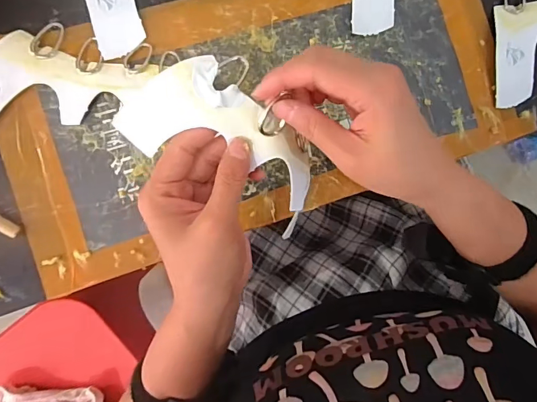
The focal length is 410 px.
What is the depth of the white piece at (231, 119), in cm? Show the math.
Endpoints: (123, 103), (303, 210)
True span ≈ 14.6 cm
Span in the image = √((303 - 123)² + (210 - 103)²) = 209 px
Depth = focal length × true span / span in the image = 410 × 14.6 / 209 = 28.6 cm
